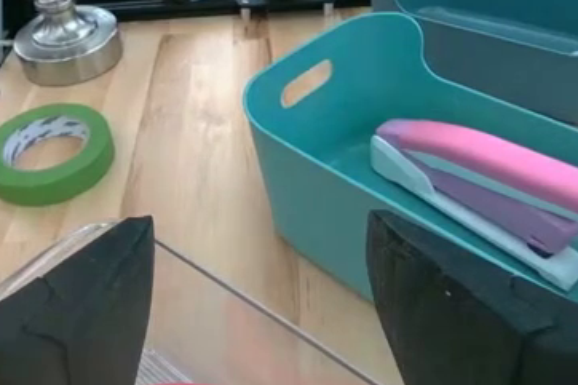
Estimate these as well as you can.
Between the green tape roll and the pink stapler, which has the smaller pixel column number, counting from the image's left edge: the green tape roll or the pink stapler?
Answer: the green tape roll
Is it accurate to tell a viewer of this photo that the pink stapler sits on the left side of the green tape roll?
Answer: no
